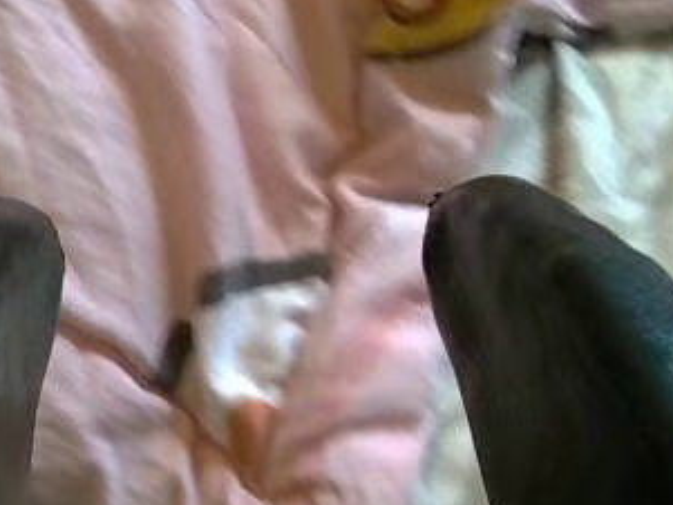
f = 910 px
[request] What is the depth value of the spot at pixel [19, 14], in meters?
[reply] 0.266 m
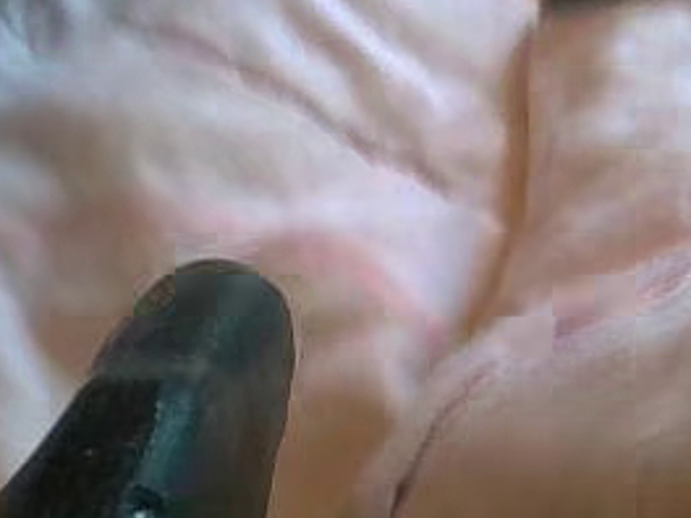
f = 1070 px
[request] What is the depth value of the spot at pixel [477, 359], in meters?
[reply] 0.154 m
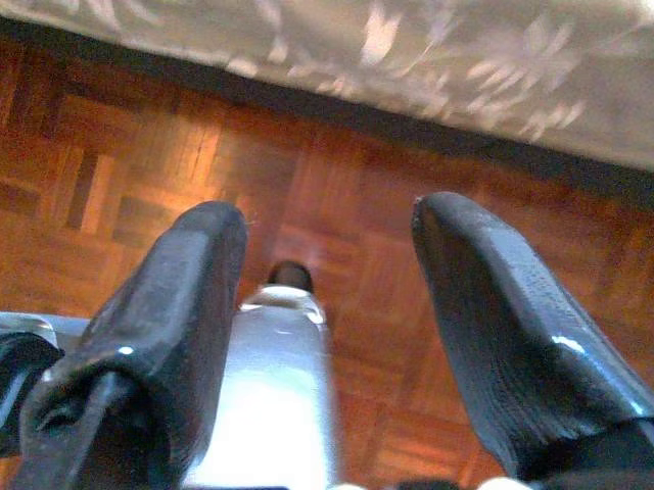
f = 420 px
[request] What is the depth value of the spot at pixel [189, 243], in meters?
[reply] 0.070 m
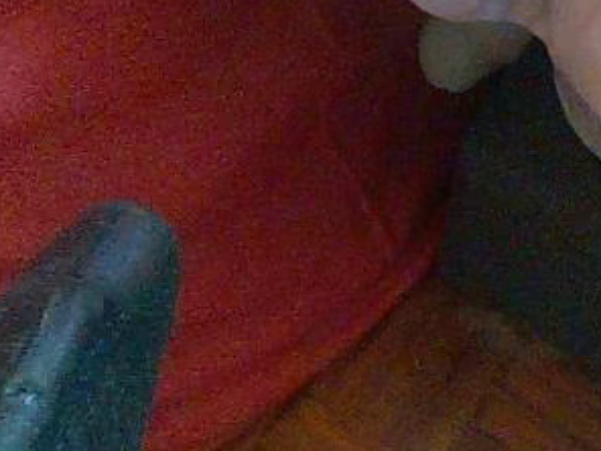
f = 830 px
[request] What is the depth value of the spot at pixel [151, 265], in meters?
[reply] 0.088 m
